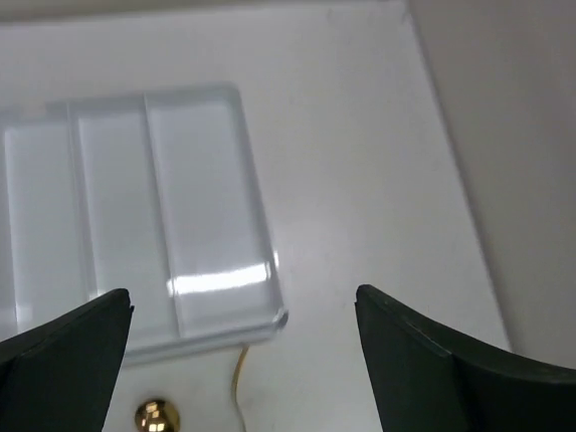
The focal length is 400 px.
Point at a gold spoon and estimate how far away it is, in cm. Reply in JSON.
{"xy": [157, 417], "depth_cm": 38.3}
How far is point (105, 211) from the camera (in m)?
0.419
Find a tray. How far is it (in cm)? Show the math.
Pixel: (128, 191)
Edges: (117, 98), (145, 360)
Size in the image = √((145 - 117)² + (360 - 98)²) = 263 px
Real size ≈ 28.0 cm
Depth = focal length · real size / size in the image = 400 · 28.0 / 263 = 42.6 cm
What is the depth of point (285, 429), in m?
0.396
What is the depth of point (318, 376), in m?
0.410
